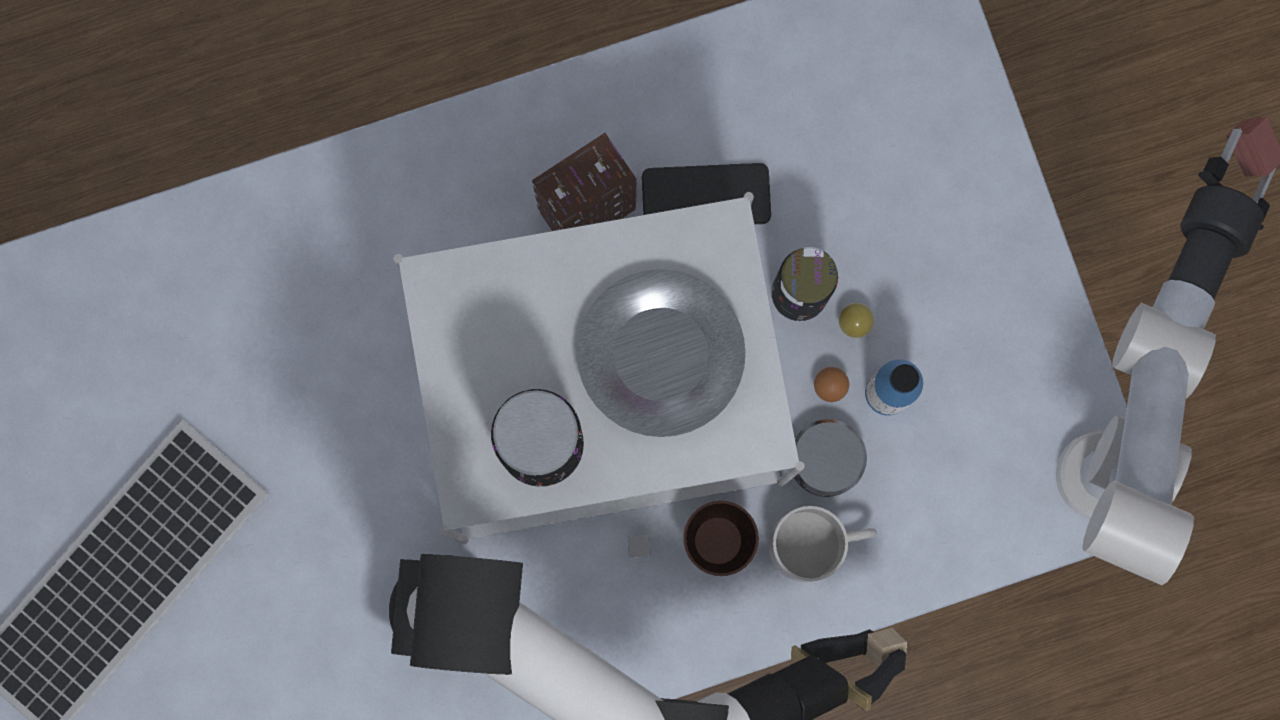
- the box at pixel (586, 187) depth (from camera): 230 centimetres.
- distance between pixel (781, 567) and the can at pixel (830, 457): 14 centimetres.
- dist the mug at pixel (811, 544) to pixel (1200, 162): 134 centimetres.
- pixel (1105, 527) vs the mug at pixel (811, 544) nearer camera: Pixel (1105, 527).
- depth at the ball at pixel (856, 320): 242 centimetres.
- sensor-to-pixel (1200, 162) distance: 344 centimetres.
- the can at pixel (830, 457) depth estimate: 241 centimetres.
